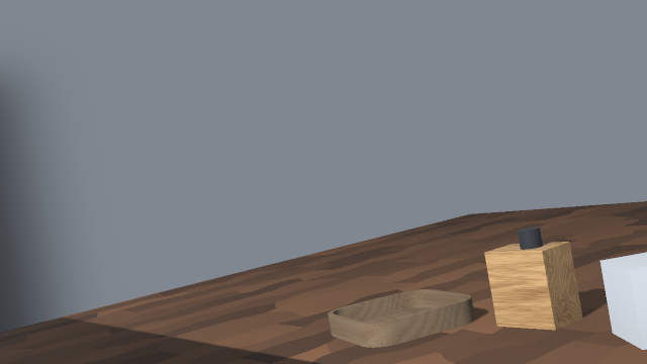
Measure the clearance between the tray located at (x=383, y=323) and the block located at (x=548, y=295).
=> approx. 3.5 centimeters
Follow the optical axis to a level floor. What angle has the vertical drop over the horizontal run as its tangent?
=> approx. 1°
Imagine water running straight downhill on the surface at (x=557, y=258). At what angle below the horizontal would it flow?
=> approx. 90°
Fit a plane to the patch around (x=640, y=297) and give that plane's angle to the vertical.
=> approx. 0°
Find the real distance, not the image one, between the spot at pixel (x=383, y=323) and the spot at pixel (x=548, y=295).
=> approx. 14.3 centimeters
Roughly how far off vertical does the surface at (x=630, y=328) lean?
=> approx. 0°
